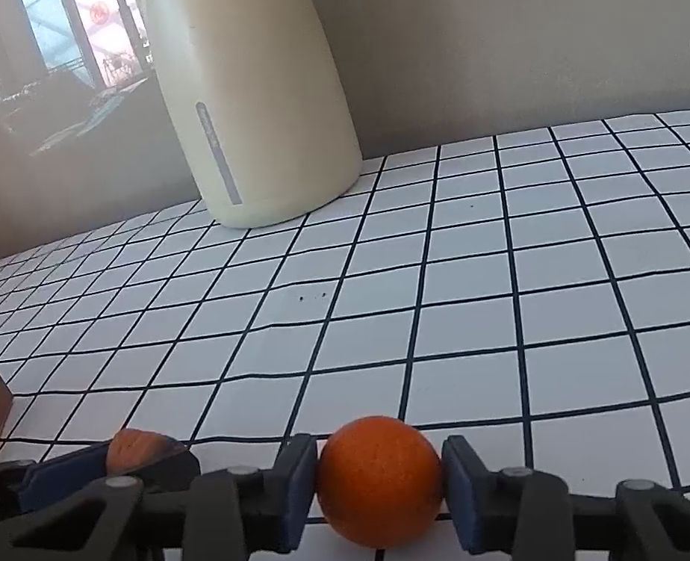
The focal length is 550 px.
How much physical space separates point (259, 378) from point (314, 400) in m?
0.036

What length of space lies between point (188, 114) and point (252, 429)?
0.817 ft

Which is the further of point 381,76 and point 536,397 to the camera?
point 381,76

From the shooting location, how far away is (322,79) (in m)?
0.384

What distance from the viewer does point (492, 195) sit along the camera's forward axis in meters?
0.348

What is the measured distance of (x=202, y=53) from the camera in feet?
1.155

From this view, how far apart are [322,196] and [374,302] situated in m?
0.149

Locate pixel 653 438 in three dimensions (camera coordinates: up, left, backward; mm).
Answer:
(-51, -101, -158)

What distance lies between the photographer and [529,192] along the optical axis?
0.337m

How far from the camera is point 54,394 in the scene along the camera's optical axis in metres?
0.301

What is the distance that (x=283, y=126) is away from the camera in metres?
0.376

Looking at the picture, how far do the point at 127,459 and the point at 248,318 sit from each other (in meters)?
0.135

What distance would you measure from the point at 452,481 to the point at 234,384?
0.161 metres

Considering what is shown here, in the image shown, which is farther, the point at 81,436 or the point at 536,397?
the point at 81,436

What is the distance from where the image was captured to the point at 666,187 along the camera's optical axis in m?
0.292

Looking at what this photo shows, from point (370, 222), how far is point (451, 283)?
0.343 ft

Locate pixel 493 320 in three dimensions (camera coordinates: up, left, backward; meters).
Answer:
(-0.017, -0.065, -0.240)

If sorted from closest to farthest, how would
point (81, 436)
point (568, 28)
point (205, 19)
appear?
point (81, 436), point (205, 19), point (568, 28)

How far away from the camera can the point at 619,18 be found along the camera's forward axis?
0.392 m

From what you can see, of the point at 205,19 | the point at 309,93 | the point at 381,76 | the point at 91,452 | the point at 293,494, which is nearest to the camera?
the point at 293,494

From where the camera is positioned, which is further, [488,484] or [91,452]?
[91,452]

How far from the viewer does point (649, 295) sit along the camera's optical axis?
0.717 feet

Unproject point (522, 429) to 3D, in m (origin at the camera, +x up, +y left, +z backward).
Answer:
(-0.051, -0.061, -0.182)
